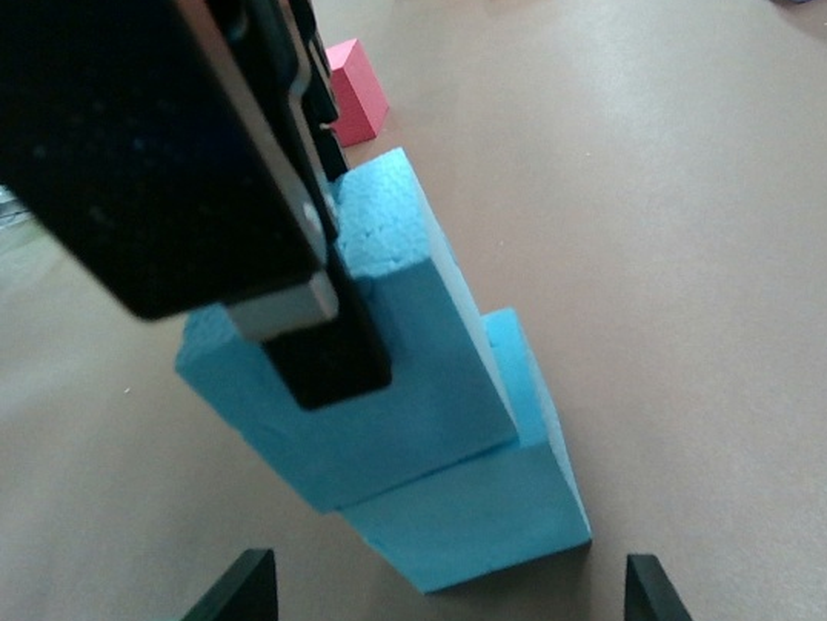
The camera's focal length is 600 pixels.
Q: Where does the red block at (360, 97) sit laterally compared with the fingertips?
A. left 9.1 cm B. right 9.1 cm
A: A
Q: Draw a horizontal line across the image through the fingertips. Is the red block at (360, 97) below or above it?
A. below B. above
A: B
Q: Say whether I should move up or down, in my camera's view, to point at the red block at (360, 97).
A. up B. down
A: A
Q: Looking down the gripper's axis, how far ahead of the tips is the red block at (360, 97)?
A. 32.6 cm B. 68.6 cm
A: A
